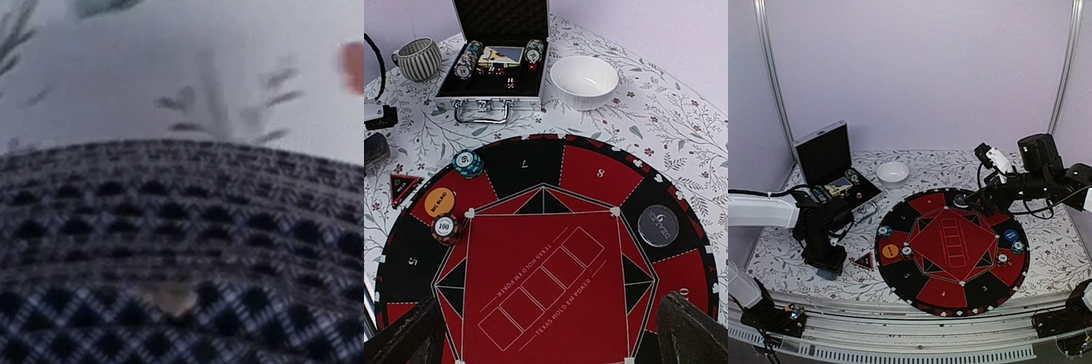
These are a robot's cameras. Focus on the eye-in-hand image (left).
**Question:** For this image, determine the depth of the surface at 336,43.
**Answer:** ~0.081 meters.

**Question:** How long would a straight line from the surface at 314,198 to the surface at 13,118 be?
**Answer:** ~0.047 meters.

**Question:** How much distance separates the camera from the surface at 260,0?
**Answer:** ~0.079 meters.

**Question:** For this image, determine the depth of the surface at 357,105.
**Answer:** ~0.085 meters.

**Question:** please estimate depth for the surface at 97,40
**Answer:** ~0.080 meters.

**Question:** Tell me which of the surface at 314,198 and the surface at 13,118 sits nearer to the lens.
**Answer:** The surface at 314,198.

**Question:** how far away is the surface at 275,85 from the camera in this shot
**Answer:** ~0.083 meters.

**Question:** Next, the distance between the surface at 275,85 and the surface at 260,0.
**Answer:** ~0.011 meters.

